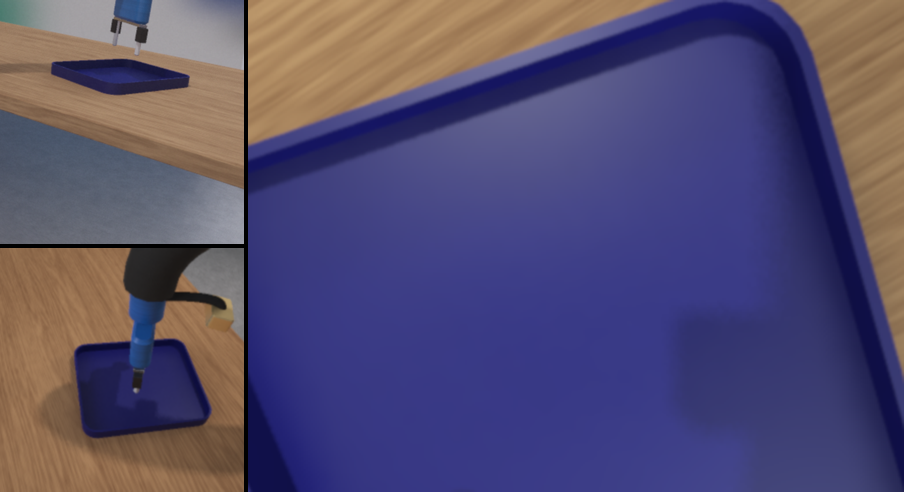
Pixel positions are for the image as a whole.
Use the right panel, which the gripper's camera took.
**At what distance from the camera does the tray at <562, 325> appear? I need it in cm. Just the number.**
20.9

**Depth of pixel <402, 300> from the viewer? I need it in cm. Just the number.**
21.2

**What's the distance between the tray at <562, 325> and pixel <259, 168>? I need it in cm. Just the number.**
11.0

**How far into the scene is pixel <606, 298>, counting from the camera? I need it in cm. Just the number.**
20.7

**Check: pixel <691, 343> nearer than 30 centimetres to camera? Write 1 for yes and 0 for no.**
1

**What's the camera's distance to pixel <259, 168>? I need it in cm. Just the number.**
20.7

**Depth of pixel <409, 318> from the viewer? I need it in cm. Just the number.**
21.2

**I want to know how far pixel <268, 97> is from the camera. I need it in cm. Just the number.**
20.9

